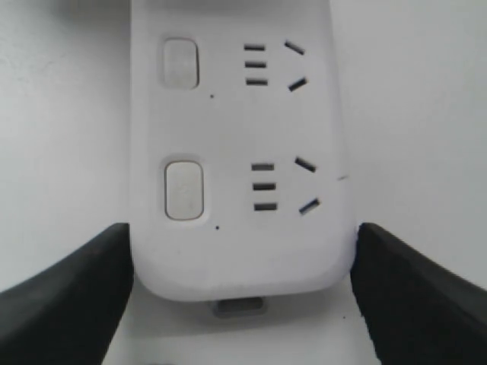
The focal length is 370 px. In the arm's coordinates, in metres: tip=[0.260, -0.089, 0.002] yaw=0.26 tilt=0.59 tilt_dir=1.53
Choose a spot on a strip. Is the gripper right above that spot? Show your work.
Strip: at (237, 243)
Spot straight below the gripper: (247, 265)
Offset right in the picture: about -0.005 m
Offset up in the picture: about 0.007 m
Picture right, in the arm's axes = (cos(yaw), sin(yaw)) = (cos(0.26), sin(0.26)) = (0.966, 0.257)
Picture up, in the arm's axes = (-sin(yaw), cos(yaw)) = (-0.257, 0.966)
Move = offset right * picture right + offset up * picture up = -0.005 * (0.966, 0.257) + 0.007 * (-0.257, 0.966) = (-0.007, 0.005) m
Goal = tip + move = (0.260, -0.089) + (-0.007, 0.005) = (0.253, -0.084) m
Distance to move = sqrt((-0.007)^2 + 0.005^2) = 0.009 m
Lined up (within 0.02 m)? 0.009 < 0.02, so yes
